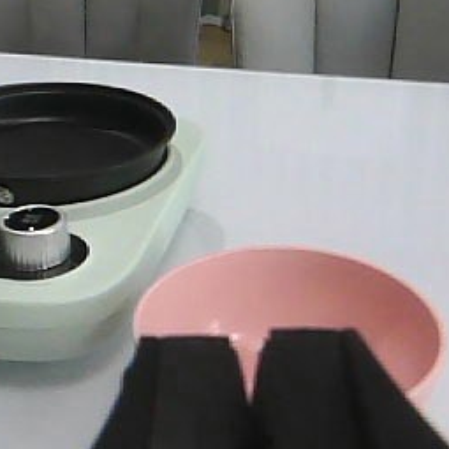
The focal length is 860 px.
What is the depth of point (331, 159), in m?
0.70
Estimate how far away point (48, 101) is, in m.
0.60
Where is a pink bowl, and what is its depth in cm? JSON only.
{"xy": [240, 294], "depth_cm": 42.3}
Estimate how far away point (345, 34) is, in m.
1.34
